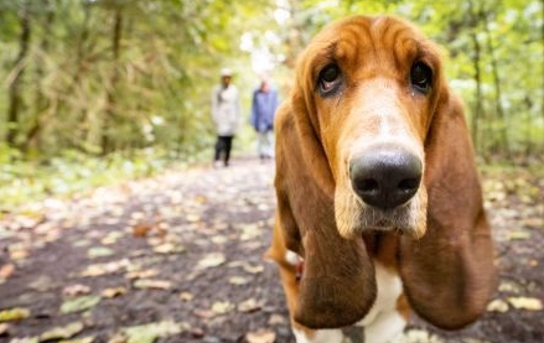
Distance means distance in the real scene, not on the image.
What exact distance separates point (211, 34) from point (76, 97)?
3168 millimetres

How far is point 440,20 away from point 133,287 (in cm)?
563

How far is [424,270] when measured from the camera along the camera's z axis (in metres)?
1.39

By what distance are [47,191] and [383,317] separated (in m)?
5.76

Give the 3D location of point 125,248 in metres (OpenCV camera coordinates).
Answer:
(-1.24, 0.66, 3.63)

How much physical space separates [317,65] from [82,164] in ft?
26.0

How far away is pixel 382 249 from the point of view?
4.94 ft

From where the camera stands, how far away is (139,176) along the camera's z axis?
7771mm

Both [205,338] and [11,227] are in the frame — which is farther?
[11,227]

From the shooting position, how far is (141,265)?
3185 mm

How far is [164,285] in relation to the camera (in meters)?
2.77

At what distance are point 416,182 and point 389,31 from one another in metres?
0.57

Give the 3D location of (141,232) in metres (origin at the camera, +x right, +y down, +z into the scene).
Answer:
(-1.20, 0.57, 3.96)

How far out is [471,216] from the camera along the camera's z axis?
147cm

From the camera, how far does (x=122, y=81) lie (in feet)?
29.2

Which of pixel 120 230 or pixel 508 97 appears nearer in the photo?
pixel 120 230

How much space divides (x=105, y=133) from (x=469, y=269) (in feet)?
28.4

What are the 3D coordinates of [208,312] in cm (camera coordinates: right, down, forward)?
(-36, 80, 235)

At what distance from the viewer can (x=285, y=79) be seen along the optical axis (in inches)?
561

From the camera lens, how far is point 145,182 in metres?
7.10

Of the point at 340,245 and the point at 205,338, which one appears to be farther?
the point at 205,338

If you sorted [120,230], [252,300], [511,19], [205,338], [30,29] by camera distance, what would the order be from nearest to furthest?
[205,338] < [252,300] < [120,230] < [511,19] < [30,29]

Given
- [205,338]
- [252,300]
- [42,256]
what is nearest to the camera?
[205,338]
